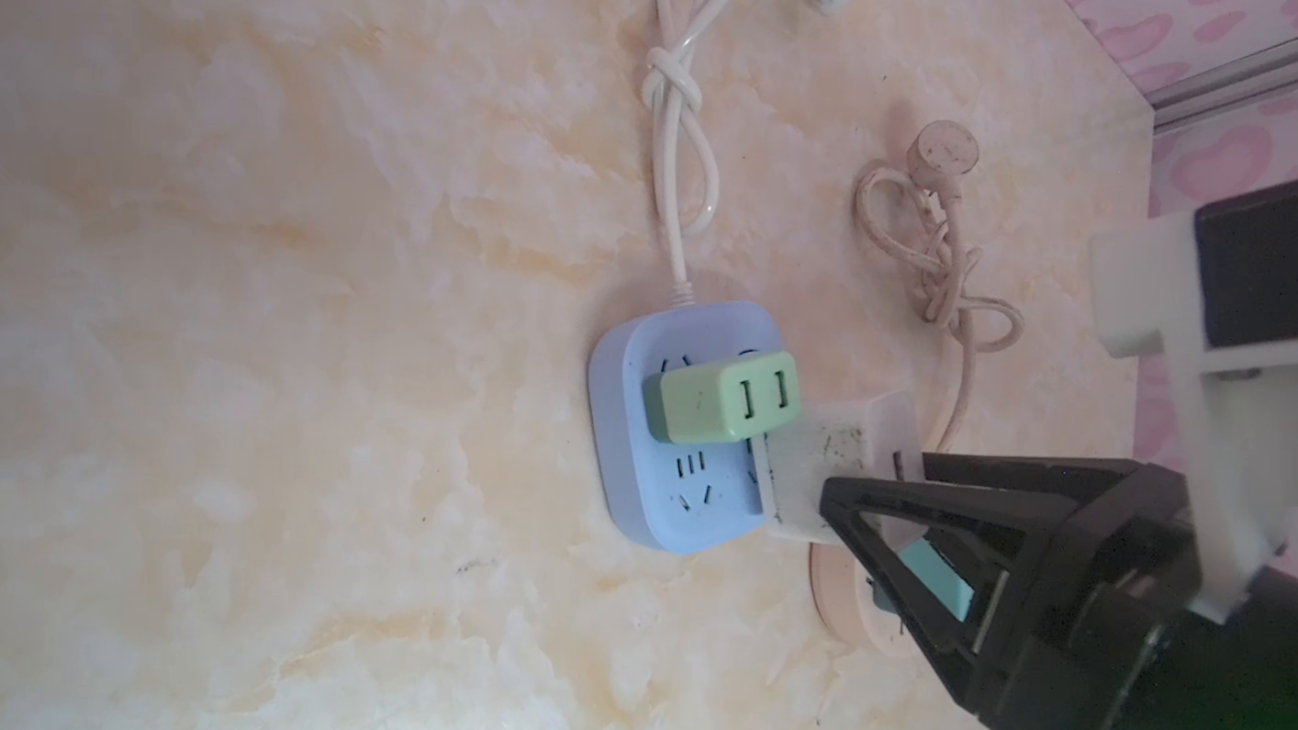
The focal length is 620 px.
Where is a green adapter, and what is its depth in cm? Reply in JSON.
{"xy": [733, 398], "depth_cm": 21.5}
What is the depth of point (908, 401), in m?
0.233
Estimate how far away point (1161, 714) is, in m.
0.153
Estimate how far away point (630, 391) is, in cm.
24.8
